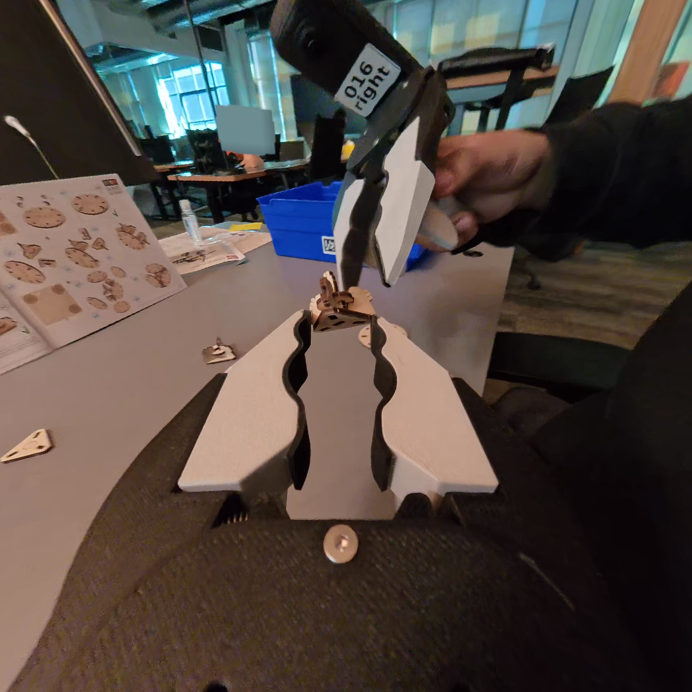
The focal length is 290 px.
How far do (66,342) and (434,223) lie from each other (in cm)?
42.0

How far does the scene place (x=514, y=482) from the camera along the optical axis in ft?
0.210

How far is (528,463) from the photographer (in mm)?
68

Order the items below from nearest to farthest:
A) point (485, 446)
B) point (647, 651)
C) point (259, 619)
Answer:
point (259, 619), point (485, 446), point (647, 651)

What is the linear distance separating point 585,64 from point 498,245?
606.7 cm

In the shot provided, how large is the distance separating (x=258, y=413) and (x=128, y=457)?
198mm

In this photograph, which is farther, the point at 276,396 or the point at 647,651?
the point at 647,651

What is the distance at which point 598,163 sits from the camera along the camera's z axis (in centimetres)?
21.8

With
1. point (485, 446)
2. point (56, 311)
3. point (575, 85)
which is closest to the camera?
point (485, 446)

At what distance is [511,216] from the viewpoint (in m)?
0.242

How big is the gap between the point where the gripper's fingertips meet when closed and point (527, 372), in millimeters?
287

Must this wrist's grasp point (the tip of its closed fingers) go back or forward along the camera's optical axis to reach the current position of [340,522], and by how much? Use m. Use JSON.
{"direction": "back", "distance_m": 0.101}

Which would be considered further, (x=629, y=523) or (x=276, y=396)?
(x=629, y=523)

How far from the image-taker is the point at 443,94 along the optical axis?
15.6cm

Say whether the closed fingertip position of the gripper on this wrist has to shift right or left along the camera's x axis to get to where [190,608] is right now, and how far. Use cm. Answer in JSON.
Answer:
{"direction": "left", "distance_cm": 2.3}

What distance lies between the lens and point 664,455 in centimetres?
13.7

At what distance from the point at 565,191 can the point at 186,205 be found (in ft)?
2.298

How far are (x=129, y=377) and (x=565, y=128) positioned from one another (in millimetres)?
431

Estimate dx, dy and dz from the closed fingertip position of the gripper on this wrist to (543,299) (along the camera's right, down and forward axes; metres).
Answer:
(1.242, -0.279, 1.675)

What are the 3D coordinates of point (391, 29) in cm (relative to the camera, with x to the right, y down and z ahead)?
(77.7, -544.4, 498.6)

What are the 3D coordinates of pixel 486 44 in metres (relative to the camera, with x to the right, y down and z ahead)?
(2.258, -4.843, 4.659)

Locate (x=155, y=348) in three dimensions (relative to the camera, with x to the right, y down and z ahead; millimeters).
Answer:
(-214, 3, 327)

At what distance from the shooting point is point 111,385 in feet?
0.915

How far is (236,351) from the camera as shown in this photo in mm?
313

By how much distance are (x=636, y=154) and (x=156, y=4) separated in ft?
25.142

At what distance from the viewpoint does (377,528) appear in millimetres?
52

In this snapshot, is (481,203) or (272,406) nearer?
(272,406)
